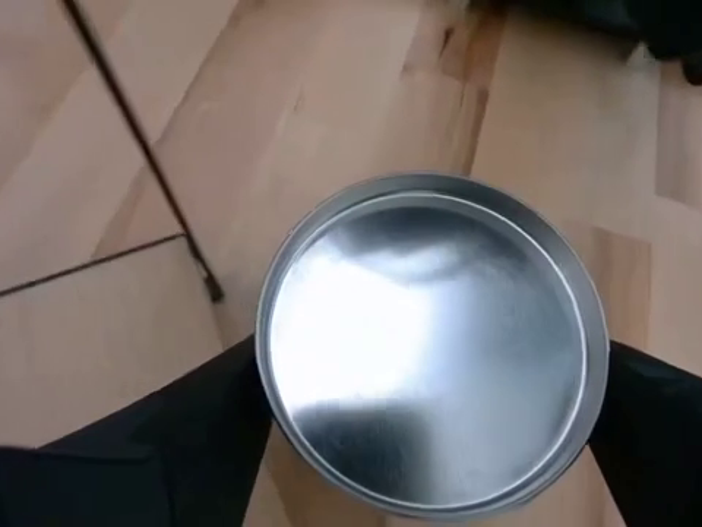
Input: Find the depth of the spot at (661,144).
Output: 23.8 cm
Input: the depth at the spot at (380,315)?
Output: 8.8 cm
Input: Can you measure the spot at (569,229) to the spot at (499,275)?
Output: 14.7 cm
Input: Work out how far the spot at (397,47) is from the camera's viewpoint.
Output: 24.8 cm
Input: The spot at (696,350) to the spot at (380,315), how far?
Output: 18.5 cm
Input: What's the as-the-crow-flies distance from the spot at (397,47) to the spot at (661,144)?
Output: 14.9 cm
